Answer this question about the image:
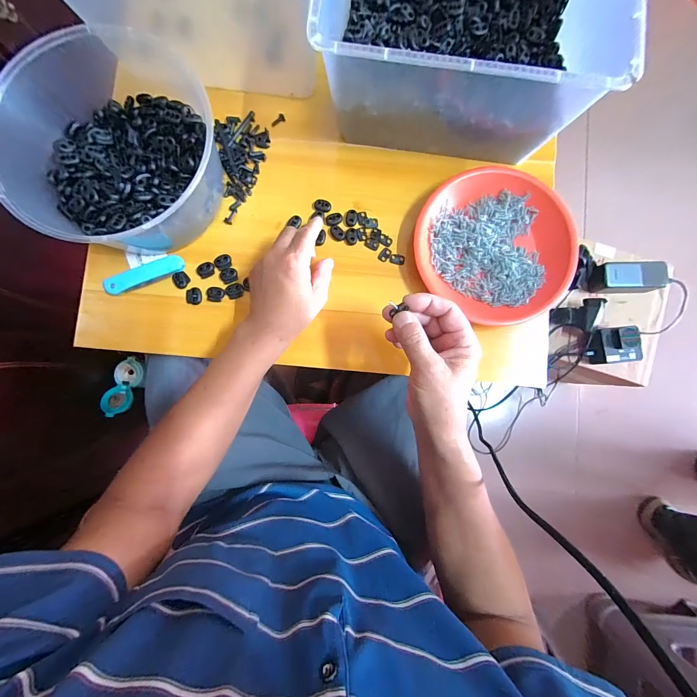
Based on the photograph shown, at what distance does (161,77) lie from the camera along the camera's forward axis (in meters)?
0.477

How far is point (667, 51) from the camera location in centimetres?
112.5

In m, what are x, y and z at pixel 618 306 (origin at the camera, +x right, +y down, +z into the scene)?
(0.589, -0.092, 0.691)

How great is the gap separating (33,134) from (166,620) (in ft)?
1.618

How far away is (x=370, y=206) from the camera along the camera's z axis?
16.36 inches

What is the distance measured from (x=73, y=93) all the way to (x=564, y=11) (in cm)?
60.1

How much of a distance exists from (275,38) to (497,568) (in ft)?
2.232

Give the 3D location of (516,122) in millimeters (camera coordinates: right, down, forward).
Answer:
(193, -260, 363)

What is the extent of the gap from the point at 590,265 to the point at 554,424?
1.634 ft

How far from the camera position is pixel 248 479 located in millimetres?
437

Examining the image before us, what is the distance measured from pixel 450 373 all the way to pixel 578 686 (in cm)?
26.2

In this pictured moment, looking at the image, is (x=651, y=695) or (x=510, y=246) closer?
(x=510, y=246)

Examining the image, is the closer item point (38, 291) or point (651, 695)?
point (38, 291)

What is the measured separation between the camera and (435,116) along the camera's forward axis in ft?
1.173

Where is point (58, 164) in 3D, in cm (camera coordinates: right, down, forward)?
(-34.3, -21.8, 37.5)

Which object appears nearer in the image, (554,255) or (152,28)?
(554,255)

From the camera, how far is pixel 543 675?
0.246m

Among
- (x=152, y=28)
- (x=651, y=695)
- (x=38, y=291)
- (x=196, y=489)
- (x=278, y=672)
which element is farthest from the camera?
(x=651, y=695)

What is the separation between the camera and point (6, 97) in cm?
31.9

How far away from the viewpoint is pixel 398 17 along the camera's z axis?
0.407m

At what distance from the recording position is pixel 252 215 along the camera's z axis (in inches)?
16.22

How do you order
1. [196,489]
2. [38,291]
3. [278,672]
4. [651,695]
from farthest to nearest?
[651,695]
[38,291]
[196,489]
[278,672]

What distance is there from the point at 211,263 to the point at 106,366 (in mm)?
491
